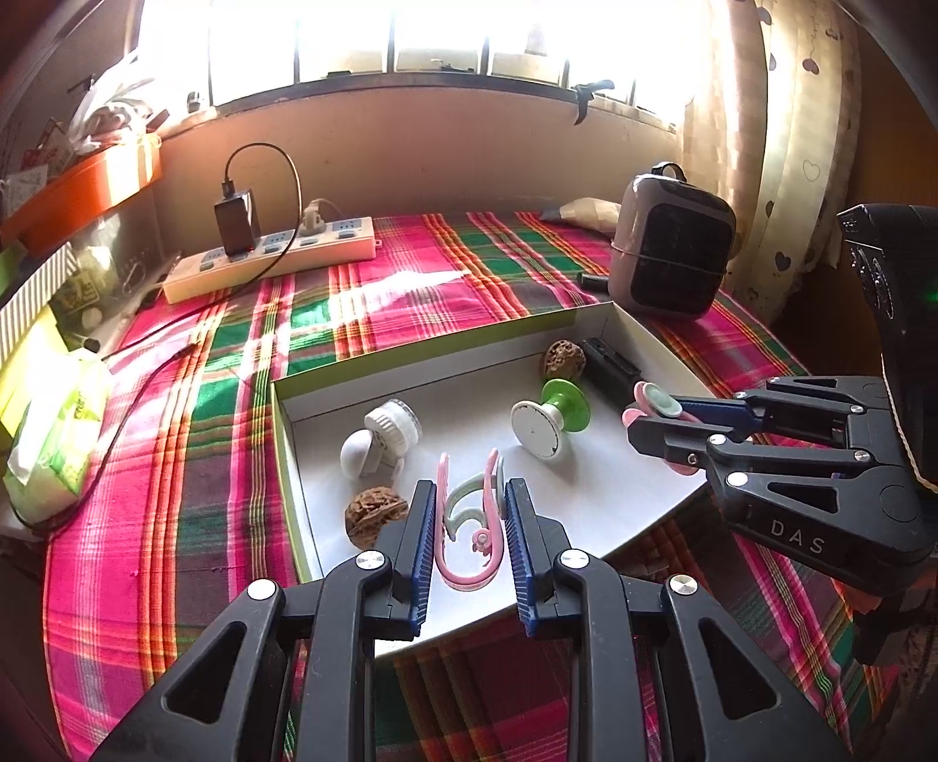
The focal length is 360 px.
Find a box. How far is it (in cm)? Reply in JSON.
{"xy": [461, 382], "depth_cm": 22.8}
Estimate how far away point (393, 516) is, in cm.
14.2
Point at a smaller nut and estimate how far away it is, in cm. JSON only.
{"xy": [564, 361], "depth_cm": 21.1}
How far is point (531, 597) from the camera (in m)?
0.070
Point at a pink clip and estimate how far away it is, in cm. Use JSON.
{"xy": [486, 538], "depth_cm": 10.5}
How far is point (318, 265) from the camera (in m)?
0.334
